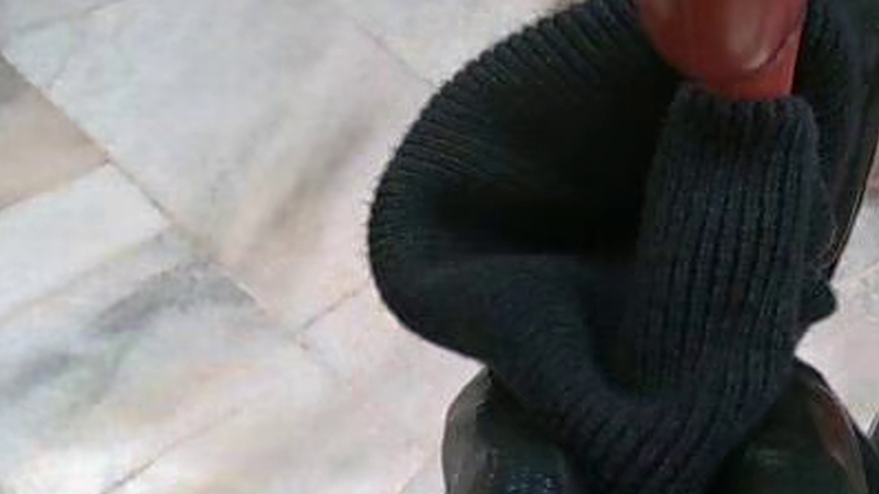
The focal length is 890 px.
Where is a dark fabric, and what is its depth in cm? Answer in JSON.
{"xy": [680, 196], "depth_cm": 7.0}
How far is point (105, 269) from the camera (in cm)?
86.4
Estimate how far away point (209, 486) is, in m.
0.781
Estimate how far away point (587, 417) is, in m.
0.070
